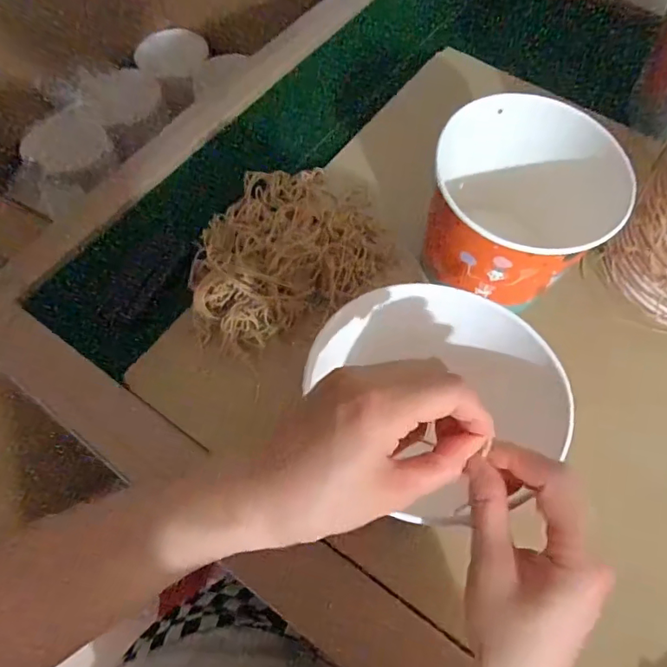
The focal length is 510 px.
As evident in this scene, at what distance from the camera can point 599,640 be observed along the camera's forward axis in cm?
38.1

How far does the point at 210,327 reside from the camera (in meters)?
0.456

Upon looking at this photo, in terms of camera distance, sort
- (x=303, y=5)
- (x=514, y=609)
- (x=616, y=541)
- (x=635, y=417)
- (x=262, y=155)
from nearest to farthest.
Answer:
(x=514, y=609), (x=616, y=541), (x=635, y=417), (x=262, y=155), (x=303, y=5)

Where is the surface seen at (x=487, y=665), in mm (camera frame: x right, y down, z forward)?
(70, 152, 234)

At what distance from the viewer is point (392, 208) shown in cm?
55.0

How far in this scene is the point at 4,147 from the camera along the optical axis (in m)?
0.528

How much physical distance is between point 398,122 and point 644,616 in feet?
1.788

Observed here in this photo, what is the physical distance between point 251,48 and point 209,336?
598mm

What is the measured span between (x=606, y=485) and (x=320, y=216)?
0.349 meters

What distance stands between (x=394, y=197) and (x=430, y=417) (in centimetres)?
38.6

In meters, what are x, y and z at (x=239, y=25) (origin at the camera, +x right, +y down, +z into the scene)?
(-0.146, -0.479, 0.795)

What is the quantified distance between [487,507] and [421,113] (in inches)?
20.26

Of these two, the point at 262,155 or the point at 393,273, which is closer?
the point at 393,273

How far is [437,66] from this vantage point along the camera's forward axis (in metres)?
0.653

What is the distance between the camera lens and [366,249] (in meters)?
0.504

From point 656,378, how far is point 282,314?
35.4 centimetres

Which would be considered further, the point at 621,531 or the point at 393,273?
the point at 393,273

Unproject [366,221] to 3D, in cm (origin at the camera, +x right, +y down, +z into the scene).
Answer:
(3.4, -11.3, 51.5)

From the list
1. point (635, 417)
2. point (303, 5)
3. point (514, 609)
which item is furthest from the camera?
point (303, 5)

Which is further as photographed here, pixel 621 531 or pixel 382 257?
pixel 382 257

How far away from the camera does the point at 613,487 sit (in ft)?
1.411

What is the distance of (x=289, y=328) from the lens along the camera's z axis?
1.530ft

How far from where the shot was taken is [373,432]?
212 millimetres
